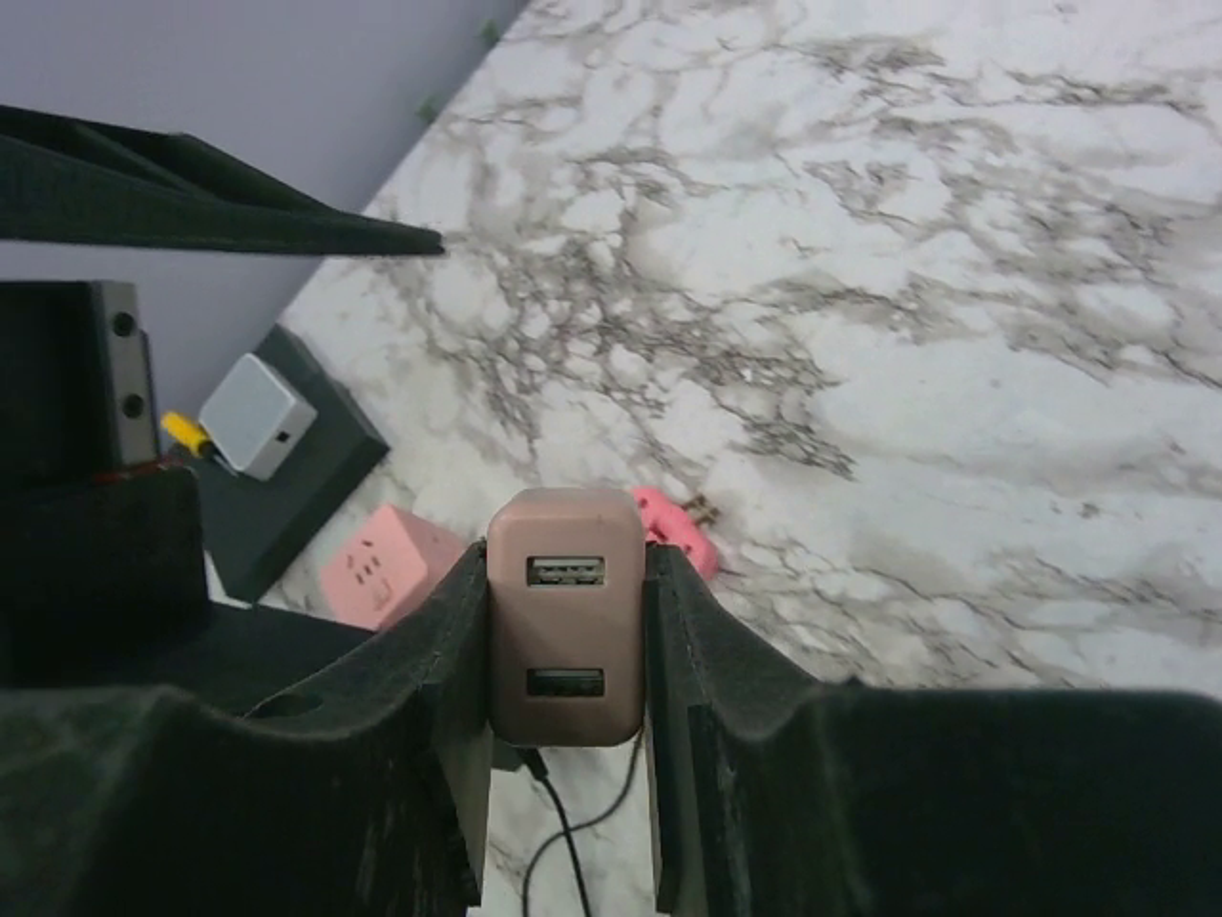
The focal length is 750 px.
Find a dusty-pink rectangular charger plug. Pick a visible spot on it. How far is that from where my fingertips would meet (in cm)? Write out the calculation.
Where the fingertips would meet: pixel (587, 562), depth ≈ 14.9 cm
Dusty-pink rectangular charger plug: pixel (566, 545), depth ≈ 11.9 cm
Forward = object depth - fingertip depth = 11.9 - 14.9 = -3.0 cm
Right of the fingertips ≈ -0.2 cm
Down from the fingertips ≈ -0.7 cm
Total distance = sqrt(forward^2 + right^2 + down^2) = sqrt((-3.0)^2 + (-0.2)^2 + (-0.7)^2) = 3.1 cm
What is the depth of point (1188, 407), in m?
0.32
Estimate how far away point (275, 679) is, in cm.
16.5
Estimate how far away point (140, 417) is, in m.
0.19
